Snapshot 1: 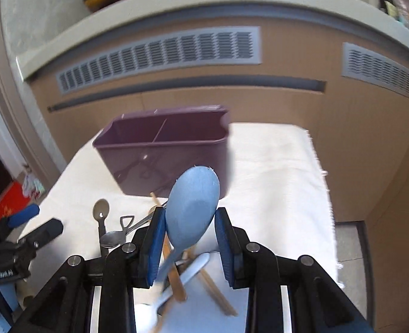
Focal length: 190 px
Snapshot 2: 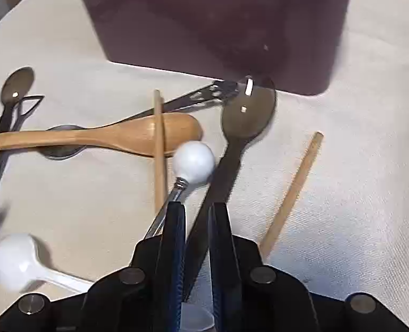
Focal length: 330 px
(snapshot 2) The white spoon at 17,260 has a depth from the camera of 6 inches.
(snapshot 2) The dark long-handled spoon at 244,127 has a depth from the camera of 7 inches.
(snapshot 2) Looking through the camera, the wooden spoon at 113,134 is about 8 inches away.
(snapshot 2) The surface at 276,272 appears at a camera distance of 3 inches.
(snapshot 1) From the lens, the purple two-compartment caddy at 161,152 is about 8 inches away.
